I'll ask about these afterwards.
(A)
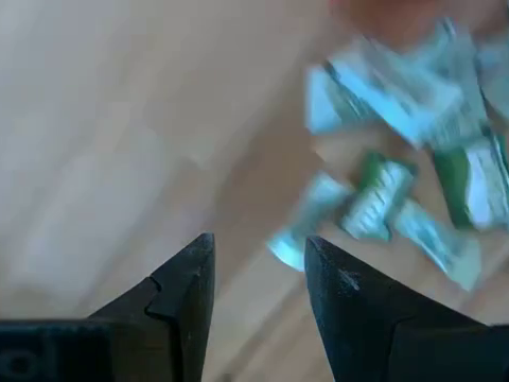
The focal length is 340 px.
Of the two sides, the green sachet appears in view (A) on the right.
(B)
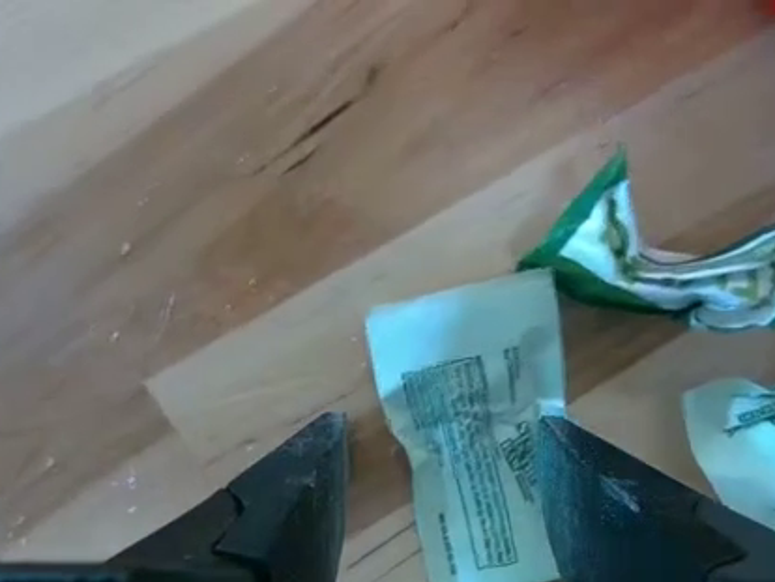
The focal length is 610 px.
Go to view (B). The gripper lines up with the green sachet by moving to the right.
